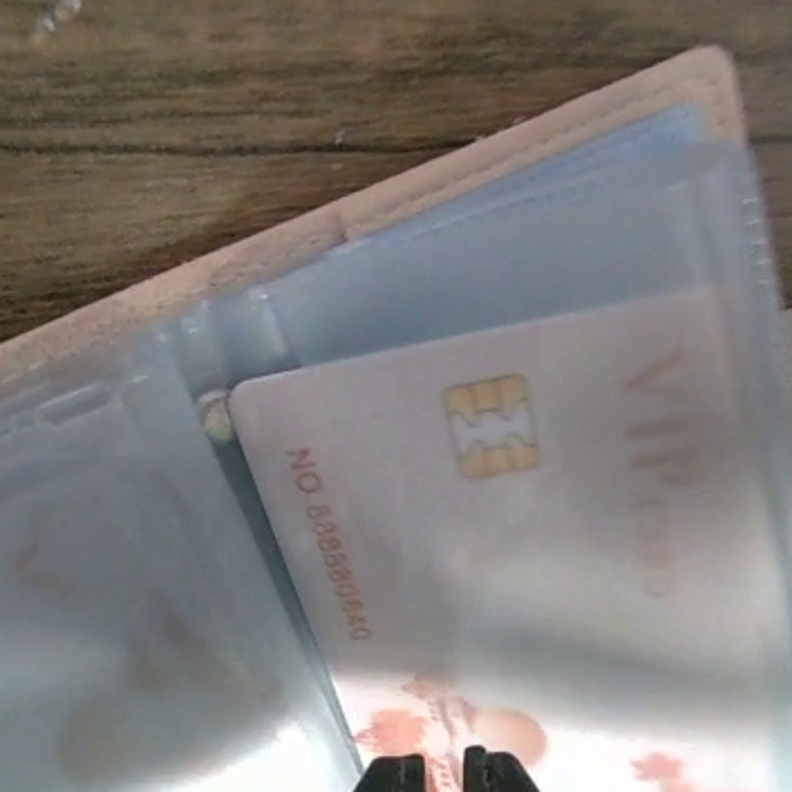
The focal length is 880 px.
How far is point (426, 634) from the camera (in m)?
0.107
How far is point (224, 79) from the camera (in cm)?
8.8
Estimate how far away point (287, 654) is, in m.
0.102
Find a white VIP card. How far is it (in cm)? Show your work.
Position in the image: (517, 513)
Edges: (322, 653), (780, 556)
Size in the image = √((780 − 322)² + (653 − 556)²) = 468 px
True size ≈ 5.5 cm
Depth = focal length × true size / size in the image = 880 × 5.5 / 468 = 10.3 cm
